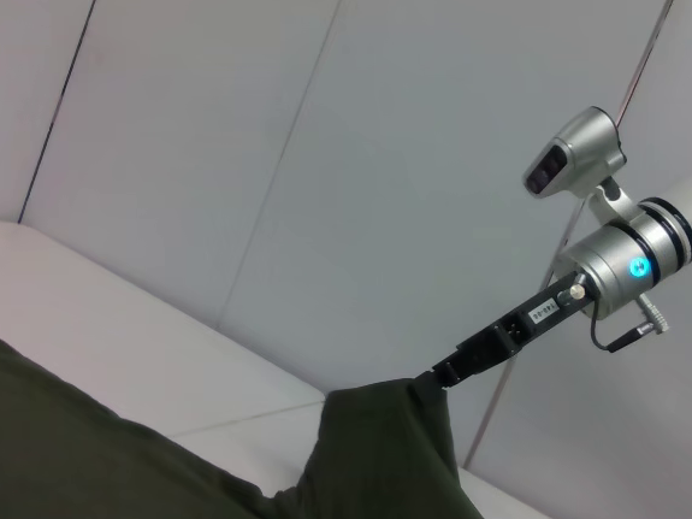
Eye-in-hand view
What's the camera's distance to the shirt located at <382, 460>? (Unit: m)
0.520 metres.
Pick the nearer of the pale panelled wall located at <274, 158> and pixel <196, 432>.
Pixel <196, 432>.
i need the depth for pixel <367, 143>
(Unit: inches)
36.3 inches.
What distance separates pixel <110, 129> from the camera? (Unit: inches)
41.9 inches.
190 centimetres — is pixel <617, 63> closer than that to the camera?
Yes.
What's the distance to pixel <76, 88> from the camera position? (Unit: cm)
108.4 centimetres.
